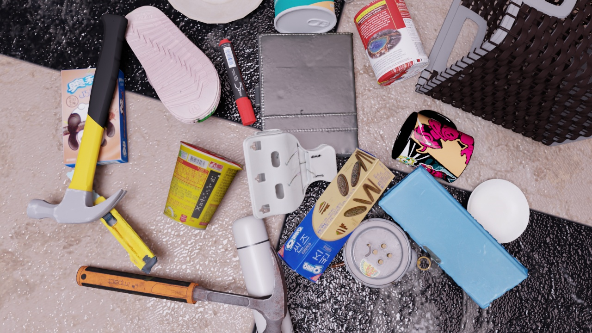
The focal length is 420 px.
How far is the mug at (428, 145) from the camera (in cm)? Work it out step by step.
Opposite edges: (400, 129), (470, 159)
True span across the line of sight ≈ 12.2 cm
Apparent span = √((470 − 400)² + (159 − 129)²) = 76 px
Depth = focal length × true span / apparent span = 420 × 12.2 / 76 = 67.4 cm
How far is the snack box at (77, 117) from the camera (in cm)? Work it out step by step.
Opposite edges: (93, 68), (98, 164)
True span across the line of sight ≈ 15.0 cm
Apparent span = √((98 − 93)² + (164 − 68)²) = 96 px
Depth = focal length × true span / apparent span = 420 × 15.0 / 96 = 65.6 cm
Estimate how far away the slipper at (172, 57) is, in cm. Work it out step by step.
Opposite edges: (136, 8), (209, 116)
True span across the line of sight ≈ 20.7 cm
Apparent span = √((209 − 136)² + (116 − 8)²) = 130 px
Depth = focal length × true span / apparent span = 420 × 20.7 / 130 = 66.9 cm
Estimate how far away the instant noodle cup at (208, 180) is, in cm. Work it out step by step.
Opposite edges: (212, 152), (185, 224)
True span across the line of sight ≈ 11.7 cm
Apparent span = √((212 − 185)² + (224 − 152)²) = 77 px
Depth = focal length × true span / apparent span = 420 × 11.7 / 77 = 63.8 cm
